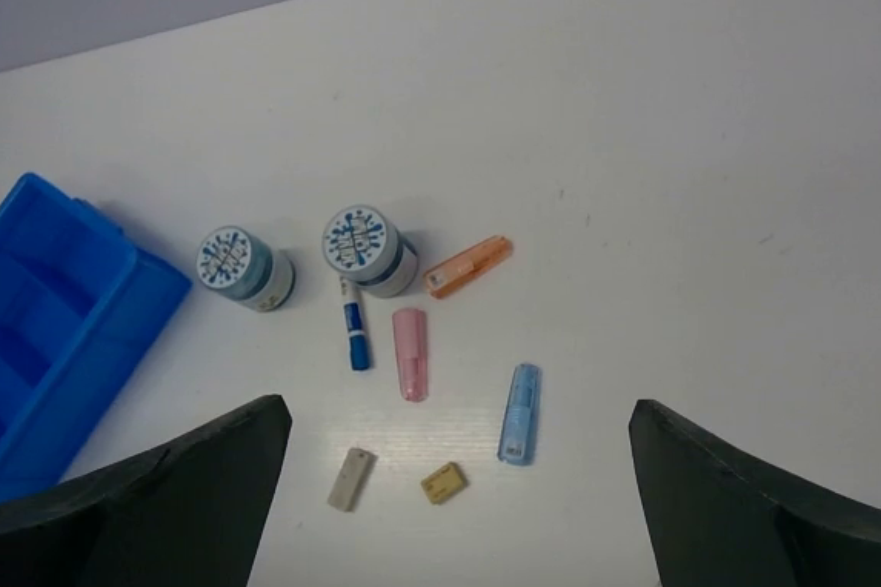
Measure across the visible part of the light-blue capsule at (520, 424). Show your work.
True size ≈ 8.4 cm
Edges: (514, 465), (530, 365)
Size in the image = √((530 - 514)² + (465 - 365)²) = 101 px
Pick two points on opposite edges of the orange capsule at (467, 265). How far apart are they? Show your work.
True size ≈ 8.7 cm
Edges: (426, 288), (511, 242)
Size in the image = √((511 - 426)² + (288 - 242)²) = 97 px
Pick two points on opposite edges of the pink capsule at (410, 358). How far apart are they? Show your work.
True size ≈ 8.5 cm
Edges: (409, 308), (412, 401)
Size in the image = √((412 - 409)² + (401 - 308)²) = 93 px
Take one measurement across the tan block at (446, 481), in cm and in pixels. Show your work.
True size ≈ 3.5 cm
Edges: (427, 494), (462, 472)
Size in the image = √((462 - 427)² + (494 - 472)²) = 41 px
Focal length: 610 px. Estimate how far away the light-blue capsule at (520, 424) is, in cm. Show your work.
Distance = focal length × true size / size in the image = 610 × 8.4 / 101 = 50.7 cm
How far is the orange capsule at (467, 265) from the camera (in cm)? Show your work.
Distance = focal length × true size / size in the image = 610 × 8.7 / 97 = 54.7 cm
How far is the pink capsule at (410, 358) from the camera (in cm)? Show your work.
Distance = focal length × true size / size in the image = 610 × 8.5 / 93 = 55.8 cm
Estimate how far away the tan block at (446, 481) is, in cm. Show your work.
Distance = focal length × true size / size in the image = 610 × 3.5 / 41 = 52.1 cm
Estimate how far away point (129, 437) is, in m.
0.61
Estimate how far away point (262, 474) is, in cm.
13.5
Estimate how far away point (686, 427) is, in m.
0.12
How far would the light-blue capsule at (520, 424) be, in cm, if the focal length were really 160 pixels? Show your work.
Distance = focal length × true size / size in the image = 160 × 8.4 / 101 = 13.3 cm
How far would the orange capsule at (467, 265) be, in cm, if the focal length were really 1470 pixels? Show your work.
Distance = focal length × true size / size in the image = 1470 × 8.7 / 97 = 131.8 cm
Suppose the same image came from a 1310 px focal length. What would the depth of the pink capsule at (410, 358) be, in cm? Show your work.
Distance = focal length × true size / size in the image = 1310 × 8.5 / 93 = 119.7 cm
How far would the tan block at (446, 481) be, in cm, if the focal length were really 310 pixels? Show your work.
Distance = focal length × true size / size in the image = 310 × 3.5 / 41 = 26.5 cm
